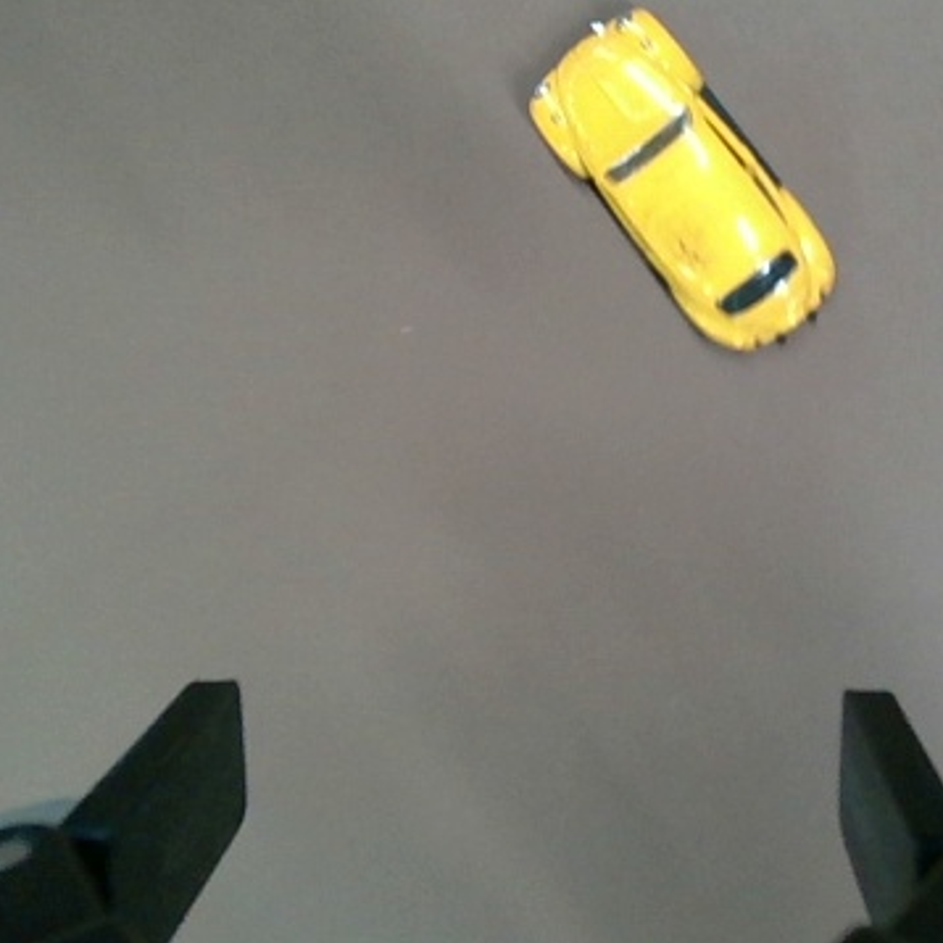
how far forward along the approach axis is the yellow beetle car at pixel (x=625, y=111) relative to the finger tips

5.3 inches

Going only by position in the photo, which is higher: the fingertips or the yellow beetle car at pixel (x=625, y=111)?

the yellow beetle car at pixel (x=625, y=111)

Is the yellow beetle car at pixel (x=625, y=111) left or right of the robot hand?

right

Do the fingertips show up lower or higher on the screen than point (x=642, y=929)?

higher

